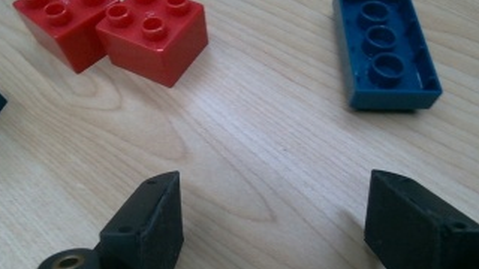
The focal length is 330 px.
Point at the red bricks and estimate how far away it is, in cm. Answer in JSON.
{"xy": [113, 26], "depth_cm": 12.4}
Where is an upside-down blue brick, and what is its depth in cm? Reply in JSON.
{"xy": [386, 51], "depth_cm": 12.9}
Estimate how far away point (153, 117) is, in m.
0.13
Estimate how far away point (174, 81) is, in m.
0.13
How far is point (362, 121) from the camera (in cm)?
12.8
